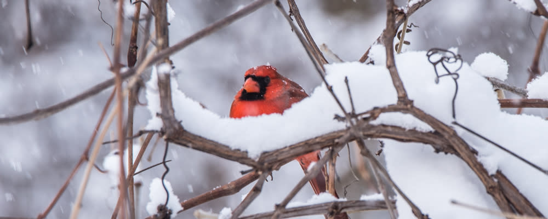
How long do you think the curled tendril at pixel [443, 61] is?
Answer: roughly 0.071 m
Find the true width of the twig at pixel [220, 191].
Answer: roughly 0.011 m
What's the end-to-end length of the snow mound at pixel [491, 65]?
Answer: roughly 0.045 m
